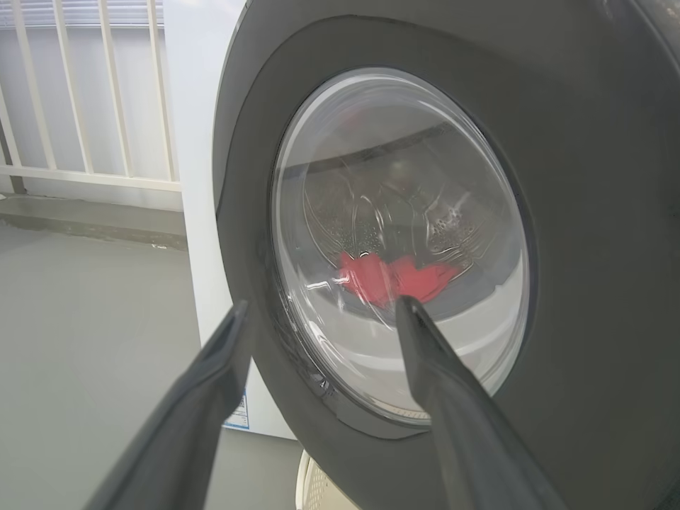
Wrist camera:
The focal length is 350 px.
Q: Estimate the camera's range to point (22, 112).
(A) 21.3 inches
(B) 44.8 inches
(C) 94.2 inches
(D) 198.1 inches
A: (B) 44.8 inches
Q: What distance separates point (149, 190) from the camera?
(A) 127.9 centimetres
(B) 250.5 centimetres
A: (A) 127.9 centimetres
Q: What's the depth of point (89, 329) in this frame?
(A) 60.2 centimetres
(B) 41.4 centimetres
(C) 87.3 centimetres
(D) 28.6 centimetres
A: (C) 87.3 centimetres
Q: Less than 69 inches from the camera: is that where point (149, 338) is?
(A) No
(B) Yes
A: (B) Yes
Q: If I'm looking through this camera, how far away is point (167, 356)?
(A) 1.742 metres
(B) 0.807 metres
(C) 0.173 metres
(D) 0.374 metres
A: (B) 0.807 metres
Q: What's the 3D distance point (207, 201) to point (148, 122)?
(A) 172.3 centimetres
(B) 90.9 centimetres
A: (B) 90.9 centimetres
